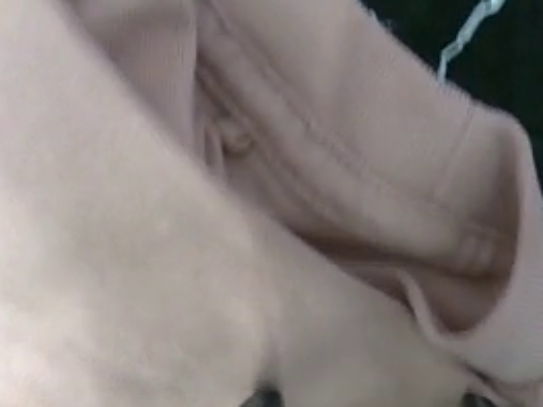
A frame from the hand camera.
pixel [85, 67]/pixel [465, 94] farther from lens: pixel [465, 94]
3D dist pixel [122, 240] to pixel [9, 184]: 17 mm
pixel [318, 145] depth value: 130 mm
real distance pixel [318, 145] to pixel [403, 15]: 26 mm
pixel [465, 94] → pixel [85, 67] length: 61 mm
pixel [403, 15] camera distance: 133 mm
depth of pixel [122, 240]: 125 mm
